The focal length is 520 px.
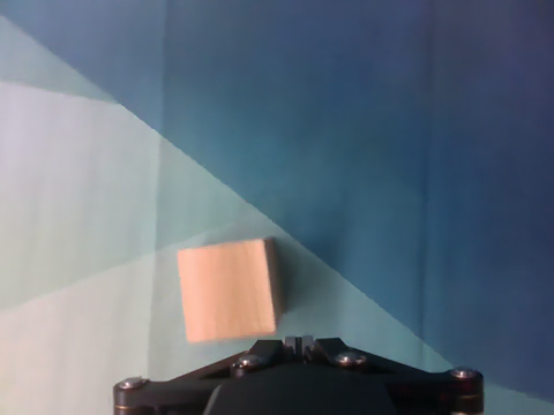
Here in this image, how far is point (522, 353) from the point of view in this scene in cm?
37.1

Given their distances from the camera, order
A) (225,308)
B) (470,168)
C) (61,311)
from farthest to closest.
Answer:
(61,311) > (470,168) > (225,308)

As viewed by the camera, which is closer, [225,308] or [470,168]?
[225,308]

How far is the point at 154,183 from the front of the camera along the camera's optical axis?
40.5 cm

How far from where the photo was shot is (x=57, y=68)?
1.362ft

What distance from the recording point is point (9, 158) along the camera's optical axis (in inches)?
16.41

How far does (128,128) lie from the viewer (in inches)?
16.07

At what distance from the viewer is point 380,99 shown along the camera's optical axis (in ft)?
1.28

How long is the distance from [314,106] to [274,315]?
160 mm

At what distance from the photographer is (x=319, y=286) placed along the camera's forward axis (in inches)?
15.31

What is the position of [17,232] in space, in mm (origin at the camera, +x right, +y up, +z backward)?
(-198, -19, -414)

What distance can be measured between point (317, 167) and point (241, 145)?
61mm

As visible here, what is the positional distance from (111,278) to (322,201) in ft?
0.56

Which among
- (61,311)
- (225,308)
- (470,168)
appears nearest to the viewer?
(225,308)

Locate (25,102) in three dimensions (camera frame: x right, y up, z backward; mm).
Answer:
(-193, 82, -417)

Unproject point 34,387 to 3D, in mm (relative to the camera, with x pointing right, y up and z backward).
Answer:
(-183, -136, -409)

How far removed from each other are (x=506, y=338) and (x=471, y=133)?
0.15m

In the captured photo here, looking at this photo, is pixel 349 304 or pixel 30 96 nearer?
pixel 349 304

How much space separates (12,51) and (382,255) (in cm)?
32.6

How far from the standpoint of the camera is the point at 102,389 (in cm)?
40.3

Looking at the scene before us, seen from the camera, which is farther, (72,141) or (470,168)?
(72,141)

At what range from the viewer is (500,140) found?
1.246 ft

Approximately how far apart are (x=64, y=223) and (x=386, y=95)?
0.26 m
